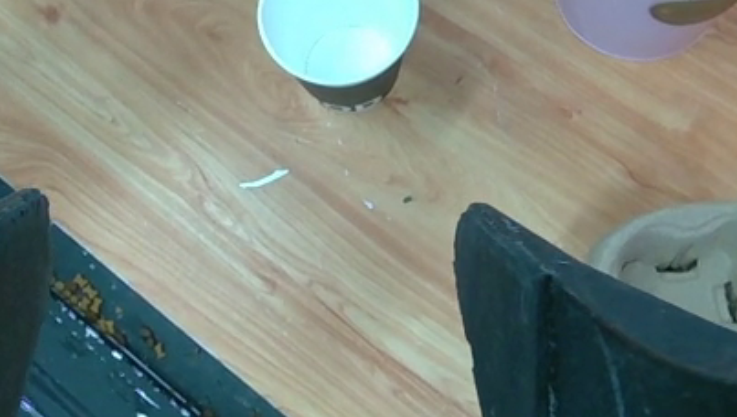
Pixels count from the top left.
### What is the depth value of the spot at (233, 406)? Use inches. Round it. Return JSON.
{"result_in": 20}

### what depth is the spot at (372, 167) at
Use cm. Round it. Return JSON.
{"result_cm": 52}

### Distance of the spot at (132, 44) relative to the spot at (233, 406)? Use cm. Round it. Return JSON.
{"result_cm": 26}

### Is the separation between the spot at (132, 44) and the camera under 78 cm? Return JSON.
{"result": true}

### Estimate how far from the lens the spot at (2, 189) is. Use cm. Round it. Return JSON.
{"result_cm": 54}

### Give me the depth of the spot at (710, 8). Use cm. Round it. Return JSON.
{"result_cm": 44}

